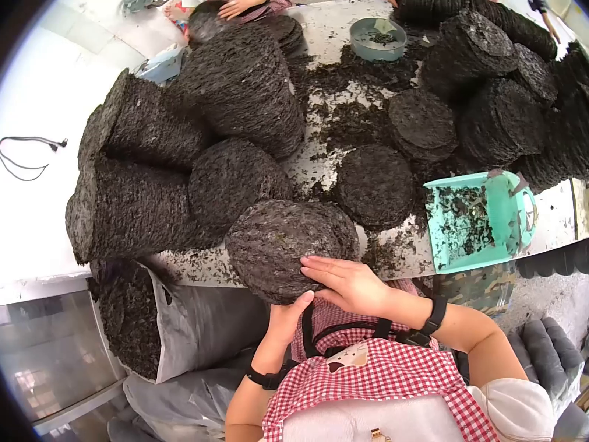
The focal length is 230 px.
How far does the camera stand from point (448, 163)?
0.520 metres

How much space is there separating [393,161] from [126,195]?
0.613 metres

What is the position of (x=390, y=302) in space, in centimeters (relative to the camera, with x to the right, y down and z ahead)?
(14.5, 12.5, 30.7)

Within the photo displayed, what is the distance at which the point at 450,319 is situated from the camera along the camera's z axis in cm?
26.9

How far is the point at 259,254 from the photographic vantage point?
36.4cm

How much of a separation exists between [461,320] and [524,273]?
54.22 inches

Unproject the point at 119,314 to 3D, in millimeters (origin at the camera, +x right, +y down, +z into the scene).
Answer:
(-592, 297, 531)

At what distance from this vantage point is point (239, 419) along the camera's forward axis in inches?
10.61

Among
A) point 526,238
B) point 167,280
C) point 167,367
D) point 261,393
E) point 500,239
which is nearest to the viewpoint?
point 261,393

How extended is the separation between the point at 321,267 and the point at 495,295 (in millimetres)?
781

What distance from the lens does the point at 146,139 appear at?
38.8 centimetres

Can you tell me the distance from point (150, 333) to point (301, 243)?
2.112 ft

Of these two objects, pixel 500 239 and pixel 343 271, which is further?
pixel 500 239

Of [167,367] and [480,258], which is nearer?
[480,258]

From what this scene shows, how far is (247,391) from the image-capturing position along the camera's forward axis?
0.979 ft

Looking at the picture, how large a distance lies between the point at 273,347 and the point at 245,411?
140 mm

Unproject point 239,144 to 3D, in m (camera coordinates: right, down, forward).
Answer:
(-0.121, -0.165, 0.463)

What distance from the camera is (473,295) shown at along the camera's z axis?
601mm

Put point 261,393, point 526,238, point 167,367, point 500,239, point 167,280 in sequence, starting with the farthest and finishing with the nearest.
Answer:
1. point 167,280
2. point 167,367
3. point 500,239
4. point 526,238
5. point 261,393

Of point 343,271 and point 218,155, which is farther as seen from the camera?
point 218,155

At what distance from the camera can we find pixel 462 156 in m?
0.494

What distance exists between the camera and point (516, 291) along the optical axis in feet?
2.961

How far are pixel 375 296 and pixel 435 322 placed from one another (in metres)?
0.113
